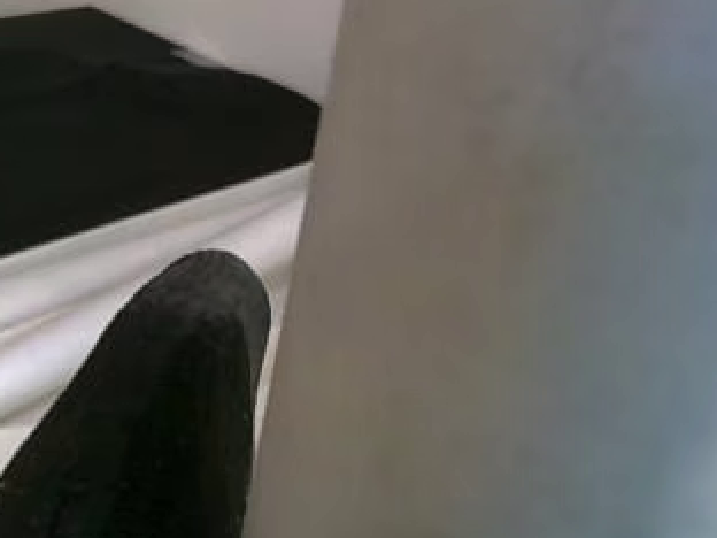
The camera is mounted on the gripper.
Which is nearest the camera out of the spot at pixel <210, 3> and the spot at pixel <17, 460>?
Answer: spot at pixel <17, 460>
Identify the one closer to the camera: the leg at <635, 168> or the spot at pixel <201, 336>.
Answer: leg at <635, 168>
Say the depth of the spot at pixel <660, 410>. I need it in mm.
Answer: 59
